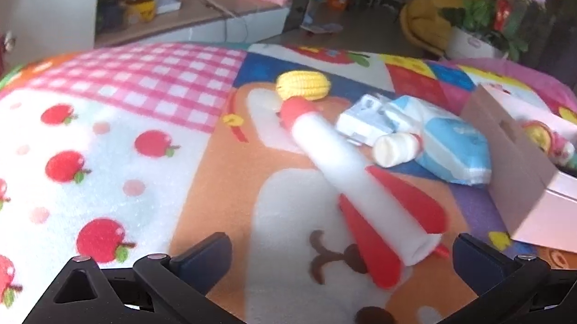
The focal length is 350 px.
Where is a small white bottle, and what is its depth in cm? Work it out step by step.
Pixel: (395, 148)
Endpoints: (391, 134), (400, 163)
Size in the image = sqrt((400 - 391)^2 + (163 - 134)^2) = 30 px
Actual size ≈ 2.6 cm
Distance = focal length * actual size / size in the image = 350 * 2.6 / 30 = 30.3 cm
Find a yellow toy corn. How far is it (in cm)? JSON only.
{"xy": [304, 85], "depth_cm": 31.9}
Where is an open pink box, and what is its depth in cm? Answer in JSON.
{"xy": [572, 207], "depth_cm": 22.9}
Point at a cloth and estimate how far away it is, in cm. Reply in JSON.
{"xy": [108, 133], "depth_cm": 20.4}
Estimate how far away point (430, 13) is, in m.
1.84
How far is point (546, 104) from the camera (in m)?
0.66
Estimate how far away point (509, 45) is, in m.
1.17
